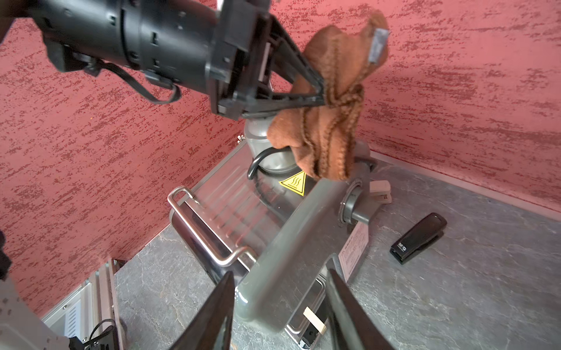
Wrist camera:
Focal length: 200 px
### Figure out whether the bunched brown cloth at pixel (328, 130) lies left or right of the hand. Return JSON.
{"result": "right"}

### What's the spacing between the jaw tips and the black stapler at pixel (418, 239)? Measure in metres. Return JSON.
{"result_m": 0.362}

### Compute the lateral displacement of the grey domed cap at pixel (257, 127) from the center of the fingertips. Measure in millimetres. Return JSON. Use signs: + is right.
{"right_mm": -22}

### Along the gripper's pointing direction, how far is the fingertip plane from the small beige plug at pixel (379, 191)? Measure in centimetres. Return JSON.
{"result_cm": 30.0}

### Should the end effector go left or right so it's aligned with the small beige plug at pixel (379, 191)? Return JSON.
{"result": "right"}

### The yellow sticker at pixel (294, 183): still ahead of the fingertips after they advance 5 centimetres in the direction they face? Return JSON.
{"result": true}

